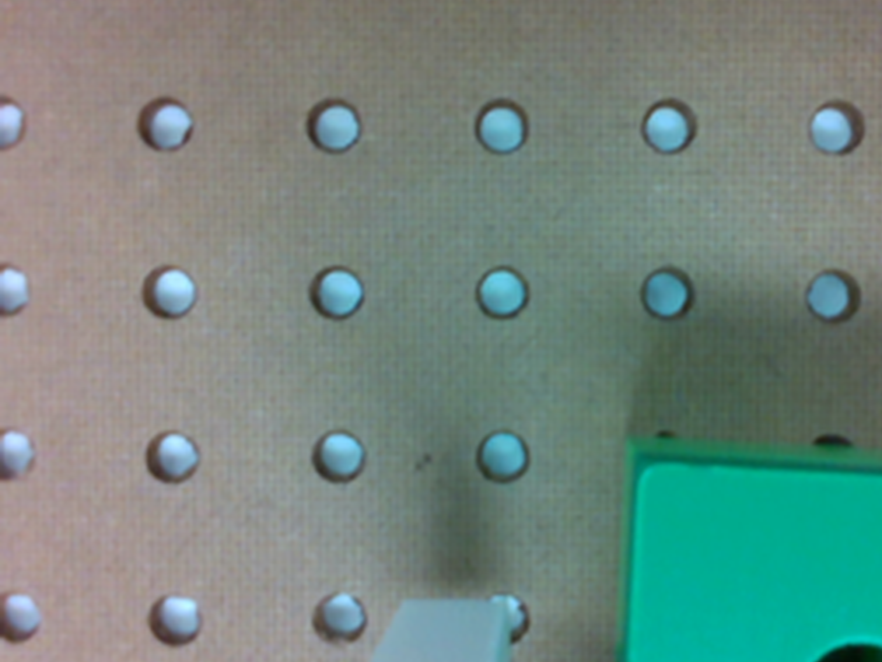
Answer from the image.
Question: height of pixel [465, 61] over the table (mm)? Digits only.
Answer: 0

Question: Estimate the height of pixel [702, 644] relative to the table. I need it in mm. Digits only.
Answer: 30

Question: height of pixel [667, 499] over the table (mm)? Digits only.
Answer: 30

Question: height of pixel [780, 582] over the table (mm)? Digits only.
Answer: 30

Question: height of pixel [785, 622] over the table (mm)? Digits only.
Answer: 30

